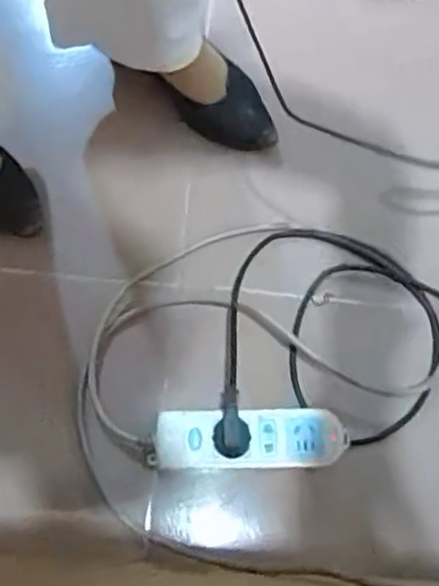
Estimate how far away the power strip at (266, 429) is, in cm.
57.1
